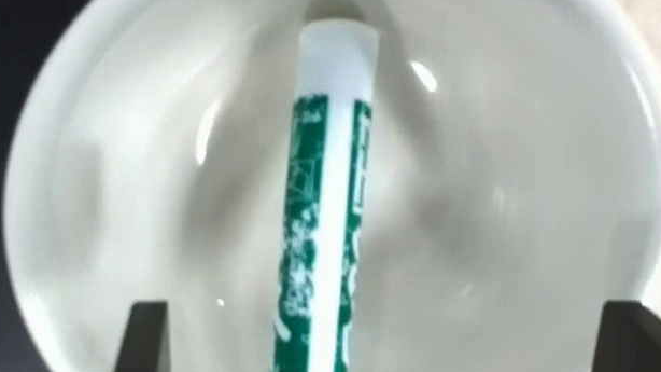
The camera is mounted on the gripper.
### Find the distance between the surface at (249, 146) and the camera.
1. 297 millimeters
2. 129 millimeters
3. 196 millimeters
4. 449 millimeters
3

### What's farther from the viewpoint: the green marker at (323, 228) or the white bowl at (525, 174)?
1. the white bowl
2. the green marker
1

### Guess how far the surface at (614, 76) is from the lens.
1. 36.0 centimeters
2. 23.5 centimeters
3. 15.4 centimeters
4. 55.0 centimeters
3

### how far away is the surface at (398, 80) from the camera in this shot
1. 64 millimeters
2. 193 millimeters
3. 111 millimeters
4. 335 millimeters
2

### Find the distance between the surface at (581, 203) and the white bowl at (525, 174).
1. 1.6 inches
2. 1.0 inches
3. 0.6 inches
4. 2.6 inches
3

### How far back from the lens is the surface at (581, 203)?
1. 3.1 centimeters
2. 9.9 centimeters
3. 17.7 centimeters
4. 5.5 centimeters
3

